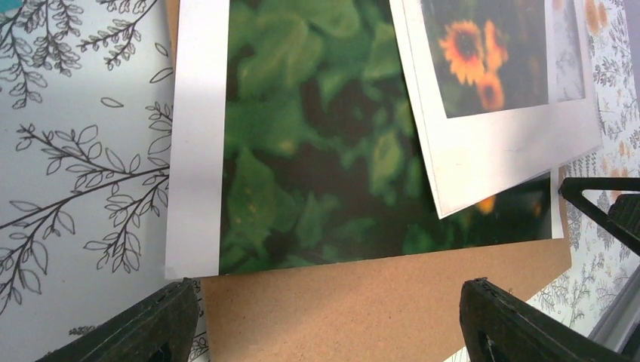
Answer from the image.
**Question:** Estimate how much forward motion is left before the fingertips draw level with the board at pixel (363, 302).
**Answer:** 0.035 meters

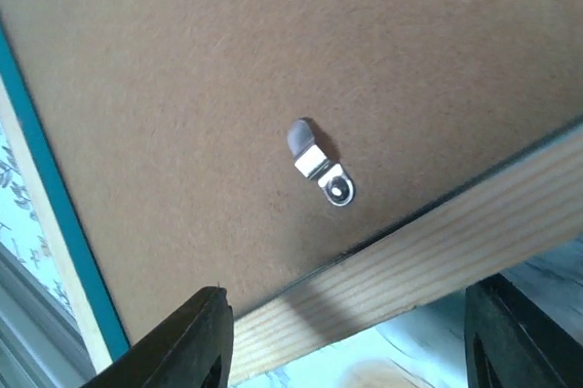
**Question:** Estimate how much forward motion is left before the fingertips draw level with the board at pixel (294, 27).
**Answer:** 0.047 meters

